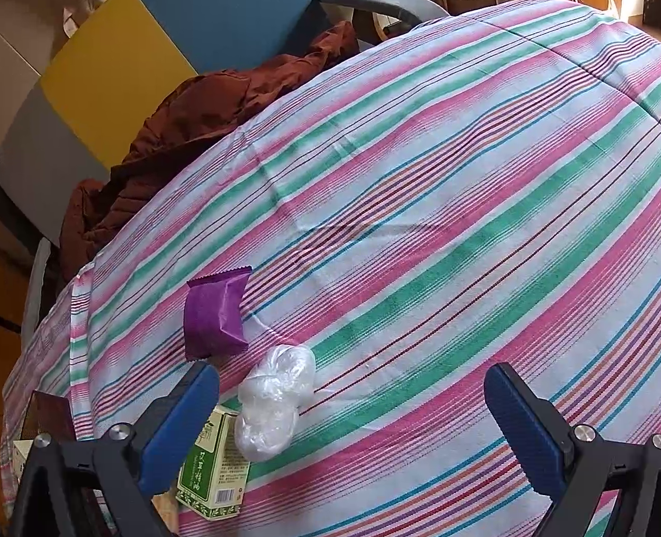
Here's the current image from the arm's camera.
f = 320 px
1. Measured from the camera, is the spot at pixel x=467, y=140 farther than the spot at pixel x=331, y=81?
(A) Yes (B) No
B
2. ok so the spot at pixel x=334, y=131 and the spot at pixel x=353, y=187, which one is further away from the camera in this shot
(A) the spot at pixel x=353, y=187 (B) the spot at pixel x=334, y=131
B
3. When you look at this photo, can you tell me which of the two, the spot at pixel x=454, y=277 or the spot at pixel x=346, y=282, is positioned farther away from the camera that took it?
(A) the spot at pixel x=454, y=277 (B) the spot at pixel x=346, y=282
B
4. Give me the depth of the spot at pixel x=223, y=373.
(A) 20.9 cm (B) 39.1 cm (C) 73.1 cm (D) 136.7 cm
A
5. Estimate, in the real 3D scene, the distance from the spot at pixel x=334, y=131 to the spot at pixel x=346, y=282.
(A) 73.6 cm (B) 15.2 cm (C) 33.5 cm (D) 161.7 cm
B
6. The spot at pixel x=454, y=277 and the spot at pixel x=223, y=373: distance?
(A) 16.7 cm (B) 26.5 cm
A
